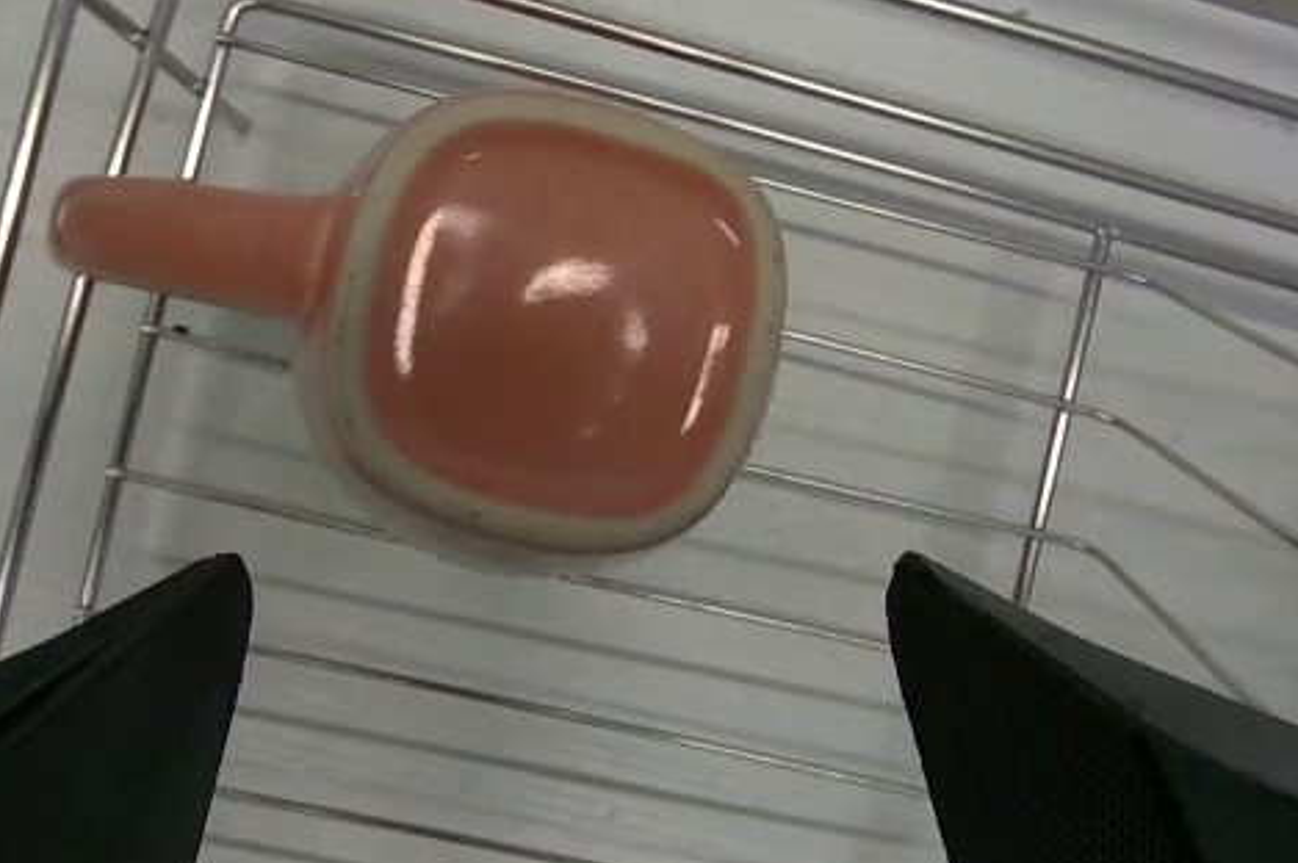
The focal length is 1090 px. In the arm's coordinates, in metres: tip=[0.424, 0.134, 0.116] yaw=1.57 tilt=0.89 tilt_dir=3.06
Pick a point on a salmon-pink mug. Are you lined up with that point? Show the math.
Salmon-pink mug: at (552, 327)
Going straight down, the gripper lands at: (559, 543)
Offset right in the picture ~ -0.003 m
Offset up in the picture ~ 0.027 m
Picture right, in the arm's axes = (cos(yaw), sin(yaw)) = (cos(1.57), sin(1.57)) = (0.001, 1.000)
Picture up, in the arm's axes = (-sin(yaw), cos(yaw)) = (-1.000, 0.001)
Move = offset right * picture right + offset up * picture up = -0.003 * (0.001, 1.000) + 0.027 * (-1.000, 0.001) = (-0.027, -0.003) m
Goal = tip + move = (0.424, 0.134) + (-0.027, -0.003) = (0.397, 0.131) m
Length of the move = sqrt((-0.027)**2 + (-0.003)**2) = 0.027 m
Lined up (within 0.02 m)? 0.027 >= 0.02, so no
